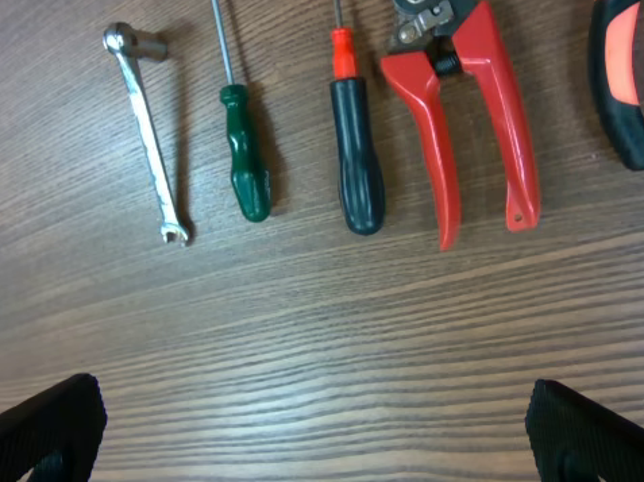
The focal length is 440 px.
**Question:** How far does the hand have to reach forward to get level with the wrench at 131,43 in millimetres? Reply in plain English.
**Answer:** 174 mm in the pointing direction.

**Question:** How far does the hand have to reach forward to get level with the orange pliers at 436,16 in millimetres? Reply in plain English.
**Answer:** 138 mm in the pointing direction.

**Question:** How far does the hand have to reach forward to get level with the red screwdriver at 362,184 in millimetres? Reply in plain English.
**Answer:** 131 mm in the pointing direction.

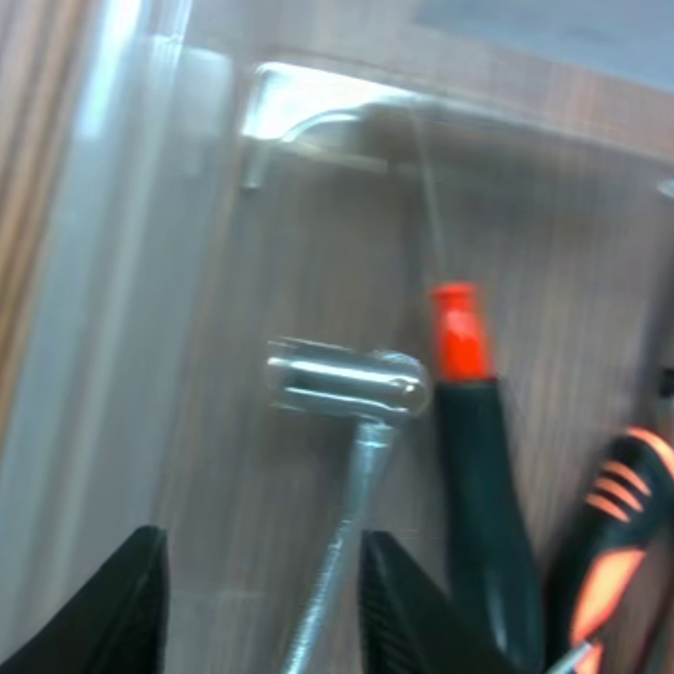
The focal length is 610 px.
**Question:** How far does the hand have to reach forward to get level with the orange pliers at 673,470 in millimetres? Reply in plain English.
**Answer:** 59 mm in the pointing direction.

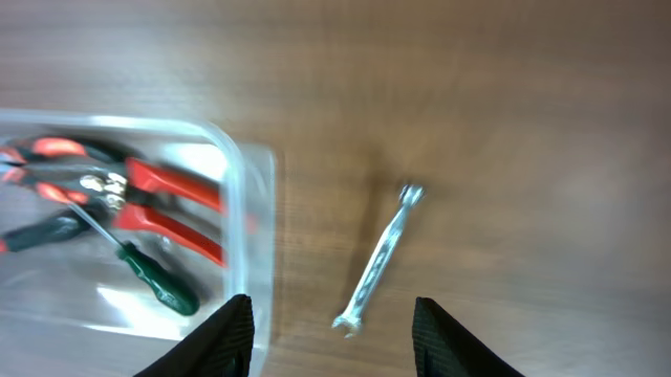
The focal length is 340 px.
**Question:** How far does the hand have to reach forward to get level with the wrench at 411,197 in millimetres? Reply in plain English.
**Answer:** 140 mm in the pointing direction.

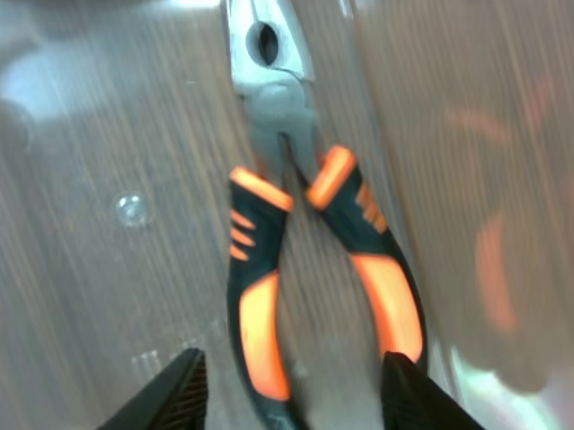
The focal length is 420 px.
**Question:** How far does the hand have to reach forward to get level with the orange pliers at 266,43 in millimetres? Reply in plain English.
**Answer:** 57 mm in the pointing direction.

